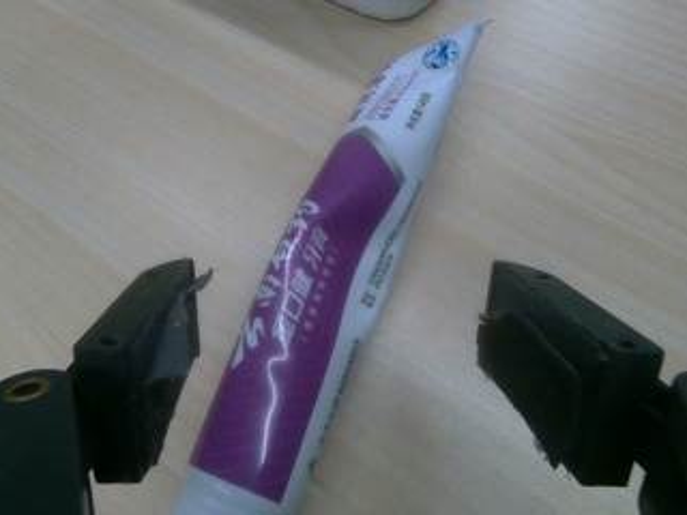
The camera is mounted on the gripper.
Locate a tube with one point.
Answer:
[331, 299]
